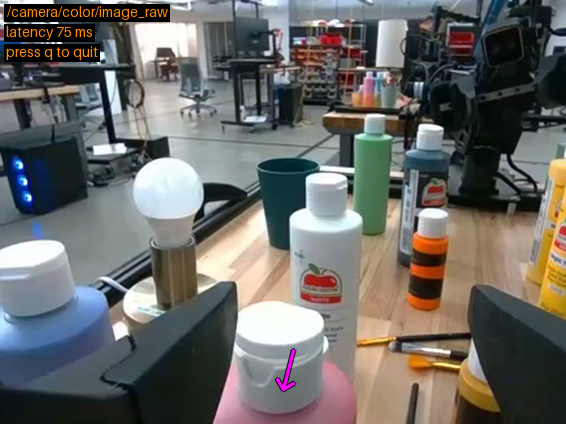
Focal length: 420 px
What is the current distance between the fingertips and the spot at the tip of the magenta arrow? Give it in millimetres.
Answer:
Approx. 43 mm.
